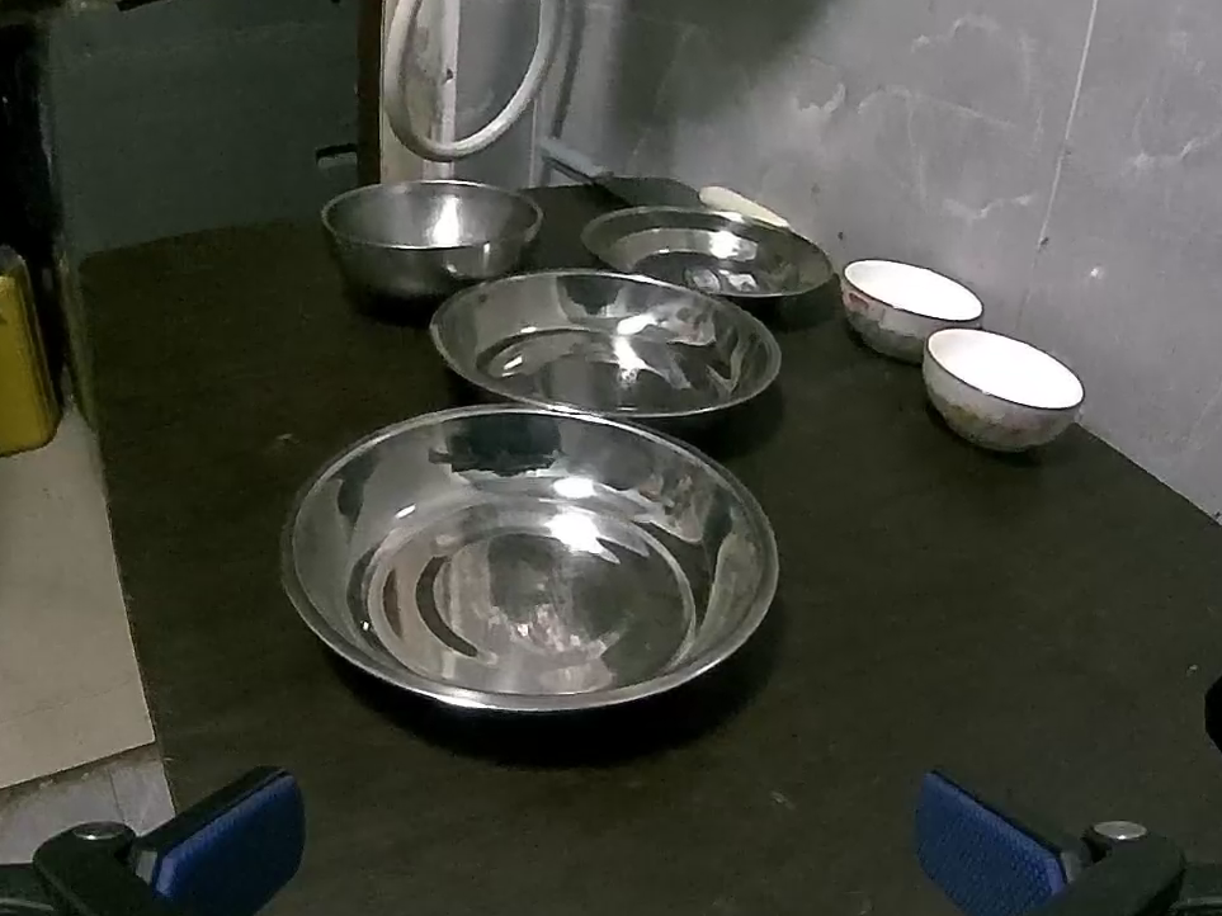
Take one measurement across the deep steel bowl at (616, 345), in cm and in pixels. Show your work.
Actual size: about 17.1 cm
Edges: (436, 313), (777, 373)
Size in pixels = sqrt((777 - 436)^2 + (373 - 313)^2) = 346 px
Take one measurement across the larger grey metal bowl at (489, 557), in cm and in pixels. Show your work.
Actual size: about 16.7 cm
Edges: (284, 540), (776, 581)
Size in pixels = sqrt((776 - 284)^2 + (581 - 540)^2) = 494 px
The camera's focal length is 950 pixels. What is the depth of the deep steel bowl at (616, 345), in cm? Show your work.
Depth = focal length * actual size / size in pixels = 950 * 17.1 / 346 = 47.0 cm
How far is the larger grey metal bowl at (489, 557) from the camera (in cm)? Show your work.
Depth = focal length * actual size / size in pixels = 950 * 16.7 / 494 = 32.1 cm
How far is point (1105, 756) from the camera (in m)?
0.301
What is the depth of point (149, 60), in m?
0.947
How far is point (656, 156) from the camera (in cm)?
77.2
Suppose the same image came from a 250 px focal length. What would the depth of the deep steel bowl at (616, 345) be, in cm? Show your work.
Depth = focal length * actual size / size in pixels = 250 * 17.1 / 346 = 12.4 cm
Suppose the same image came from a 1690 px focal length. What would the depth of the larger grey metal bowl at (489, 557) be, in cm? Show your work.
Depth = focal length * actual size / size in pixels = 1690 * 16.7 / 494 = 57.1 cm
